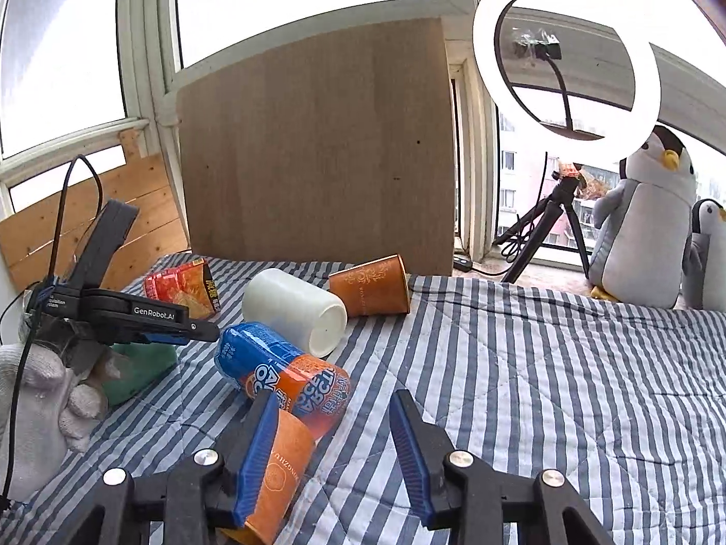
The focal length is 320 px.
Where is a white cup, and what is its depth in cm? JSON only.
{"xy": [309, 316], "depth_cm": 29.6}
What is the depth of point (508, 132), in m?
0.40
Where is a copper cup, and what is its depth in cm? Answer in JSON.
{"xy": [372, 288], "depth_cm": 34.4}
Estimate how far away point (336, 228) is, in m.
0.49
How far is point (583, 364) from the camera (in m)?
0.25
